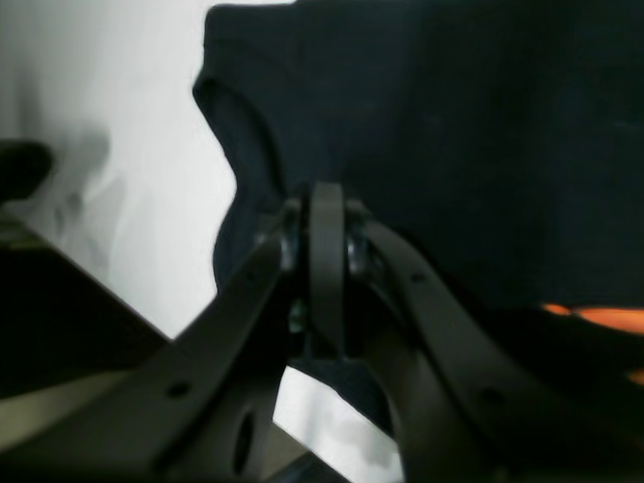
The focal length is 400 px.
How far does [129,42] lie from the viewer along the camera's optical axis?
14.21 inches

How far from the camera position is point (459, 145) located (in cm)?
18.0

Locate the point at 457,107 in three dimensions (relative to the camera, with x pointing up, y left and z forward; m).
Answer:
(0.060, -0.061, 0.180)

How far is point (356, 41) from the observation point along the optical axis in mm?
209

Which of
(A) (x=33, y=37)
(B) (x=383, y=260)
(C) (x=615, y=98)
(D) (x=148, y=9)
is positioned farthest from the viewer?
(A) (x=33, y=37)

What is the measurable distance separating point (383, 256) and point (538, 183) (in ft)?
0.360

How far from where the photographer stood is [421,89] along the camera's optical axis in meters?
0.190

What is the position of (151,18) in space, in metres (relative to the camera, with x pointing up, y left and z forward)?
(0.187, 0.143, 0.343)

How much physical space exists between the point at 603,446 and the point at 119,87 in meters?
0.423

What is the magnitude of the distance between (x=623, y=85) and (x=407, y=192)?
3.65 inches

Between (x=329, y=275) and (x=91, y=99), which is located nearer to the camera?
(x=329, y=275)

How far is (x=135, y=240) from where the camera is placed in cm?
35.5

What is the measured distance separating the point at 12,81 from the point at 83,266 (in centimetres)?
29.2

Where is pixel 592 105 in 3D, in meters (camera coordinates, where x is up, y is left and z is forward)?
(0.053, -0.105, 0.154)

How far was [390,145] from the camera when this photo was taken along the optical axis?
0.199m

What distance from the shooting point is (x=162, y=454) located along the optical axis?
0.046m

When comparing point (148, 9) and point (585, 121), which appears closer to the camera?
point (585, 121)

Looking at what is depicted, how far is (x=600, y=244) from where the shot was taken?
0.152 metres

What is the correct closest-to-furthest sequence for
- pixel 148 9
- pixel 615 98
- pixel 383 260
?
pixel 383 260 → pixel 615 98 → pixel 148 9

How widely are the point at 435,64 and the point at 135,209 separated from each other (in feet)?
0.910

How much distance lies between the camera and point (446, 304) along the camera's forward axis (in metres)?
0.075

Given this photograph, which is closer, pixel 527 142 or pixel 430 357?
pixel 430 357

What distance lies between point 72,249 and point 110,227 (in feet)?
0.265
